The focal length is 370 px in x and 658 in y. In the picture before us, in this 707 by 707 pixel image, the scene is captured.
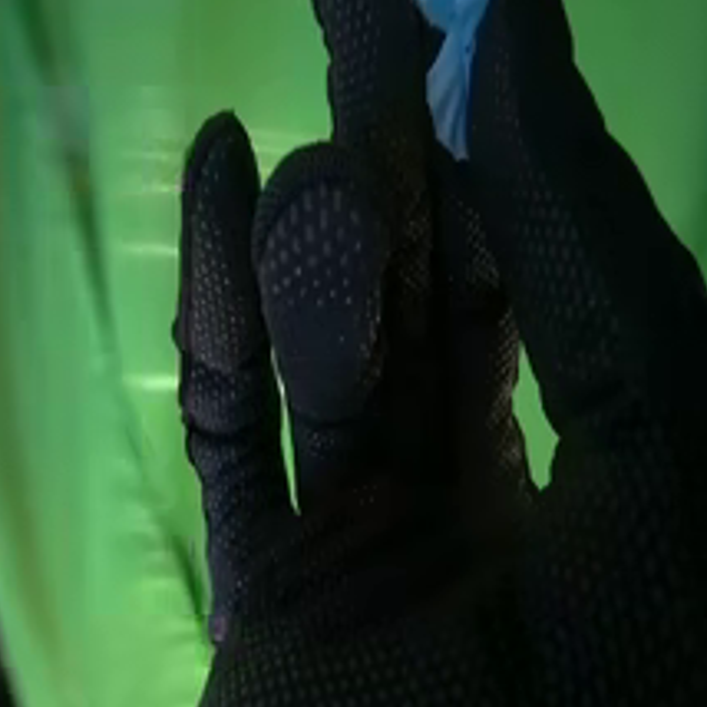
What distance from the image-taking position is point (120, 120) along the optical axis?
609 mm

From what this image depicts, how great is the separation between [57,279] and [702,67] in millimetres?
1184

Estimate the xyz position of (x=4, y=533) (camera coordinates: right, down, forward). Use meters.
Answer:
(-0.713, 0.207, 0.768)

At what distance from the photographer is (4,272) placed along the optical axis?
26.59 inches

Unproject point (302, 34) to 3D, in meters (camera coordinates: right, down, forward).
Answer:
(-0.086, -0.303, 0.625)

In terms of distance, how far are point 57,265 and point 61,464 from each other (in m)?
0.219

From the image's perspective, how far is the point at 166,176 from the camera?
24.61 inches

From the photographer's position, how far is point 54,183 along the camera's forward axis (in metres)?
0.638

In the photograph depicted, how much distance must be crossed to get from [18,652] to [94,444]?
15.36 inches

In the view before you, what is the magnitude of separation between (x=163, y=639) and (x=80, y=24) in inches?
26.95

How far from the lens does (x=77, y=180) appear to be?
63.2 centimetres

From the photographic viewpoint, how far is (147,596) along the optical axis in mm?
786

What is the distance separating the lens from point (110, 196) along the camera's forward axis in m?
0.632

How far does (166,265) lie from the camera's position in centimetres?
65.8

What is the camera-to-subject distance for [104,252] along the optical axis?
646 mm

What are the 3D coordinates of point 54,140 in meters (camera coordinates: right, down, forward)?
(-0.503, -0.202, 0.626)

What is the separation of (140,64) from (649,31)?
892 mm

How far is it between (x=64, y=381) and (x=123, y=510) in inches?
6.85
